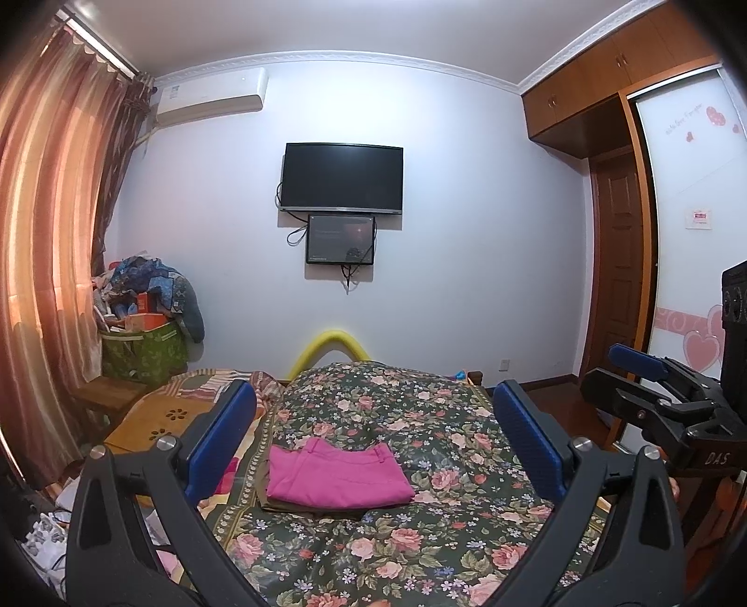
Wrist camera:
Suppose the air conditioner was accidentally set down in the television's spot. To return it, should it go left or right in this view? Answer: left
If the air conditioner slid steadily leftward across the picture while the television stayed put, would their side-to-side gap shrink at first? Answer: no
